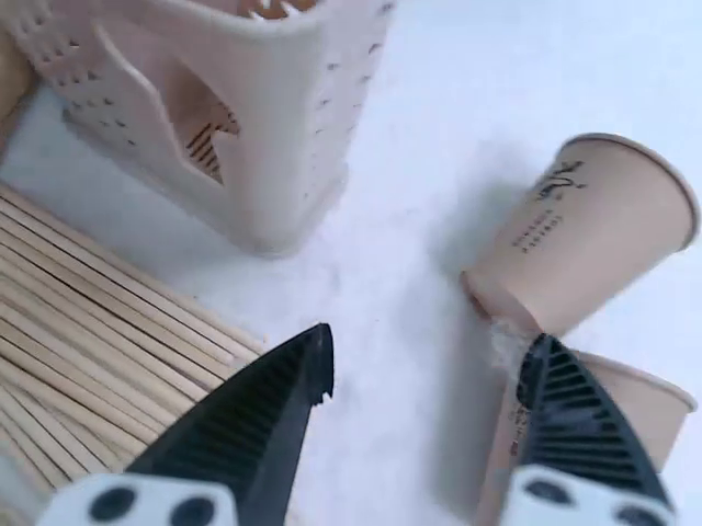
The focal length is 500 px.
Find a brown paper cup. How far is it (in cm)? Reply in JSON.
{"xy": [610, 210], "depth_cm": 21.5}
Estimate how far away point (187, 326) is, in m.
0.250
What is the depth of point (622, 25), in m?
0.348
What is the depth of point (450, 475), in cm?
25.6
